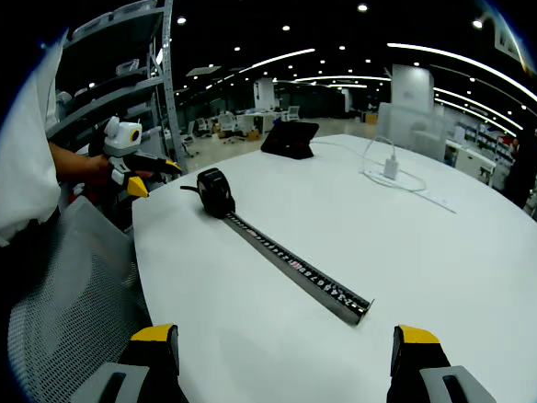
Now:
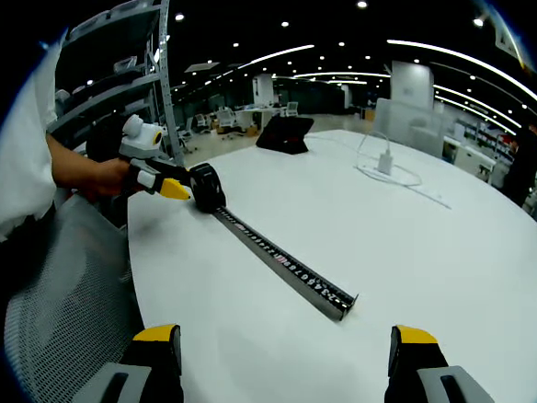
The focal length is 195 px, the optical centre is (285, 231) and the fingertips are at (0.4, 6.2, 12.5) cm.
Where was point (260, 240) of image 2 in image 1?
[273, 246]
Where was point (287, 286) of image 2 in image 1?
[302, 292]
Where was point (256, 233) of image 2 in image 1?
[268, 239]
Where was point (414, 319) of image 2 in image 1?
[423, 321]
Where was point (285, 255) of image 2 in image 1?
[300, 261]
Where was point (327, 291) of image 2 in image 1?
[344, 296]
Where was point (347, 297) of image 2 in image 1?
[363, 302]
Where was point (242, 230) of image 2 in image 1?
[254, 236]
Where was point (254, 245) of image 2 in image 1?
[267, 251]
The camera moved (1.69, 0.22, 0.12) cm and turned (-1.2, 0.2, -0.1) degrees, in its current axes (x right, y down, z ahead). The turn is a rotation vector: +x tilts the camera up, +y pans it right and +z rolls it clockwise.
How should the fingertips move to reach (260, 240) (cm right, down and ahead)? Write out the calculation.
Match in image 1: (273, 246)
Lens distortion: small
Corrected for the turn = (273, 246) rotated by (1.2, -0.2, 0.1) degrees = (272, 242)
Disparity in x = 272 - 260 = 12 px
Pixels from centre = 272 - 285 = -13 px
Depth = (focal length · move right - pixels from centre · move ahead) / disparity = (195 · 1.69 - (-13) · 0.12) / 12 = (329.55 - (-1.56)) / 12 = 331.11 / 12 = 27.6 cm
Right of the camera = (x - centre x) · depth / focal length = (260 - 285) · 27.6 / 195 = -3.5 cm
Down from the camera = (y - centre y) · depth / focal length = (240 - 231) · 27.6 / 195 = 1.3 cm
Offset = (right, down, depth) - fingertips = (-3.5, 1.3, 27.6) - (0.4, 6.2, 12.5) = (-3.9, -4.9, 15.1) cm
Between the fingers? no
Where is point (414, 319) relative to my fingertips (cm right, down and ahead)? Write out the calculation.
Match in image 1: (423, 321)
Lens distortion: too large to triangulate
Depth by eye ≈ 16.7 cm
Right of the camera ≈ 14.5 cm
Down from the camera ≈ 9.9 cm
Offset = (right, down, depth) - fingertips = (14.5, 9.9, 16.7) - (0.4, 6.2, 12.5) = (14.1, 3.7, 4.2) cm
Between the fingers? no
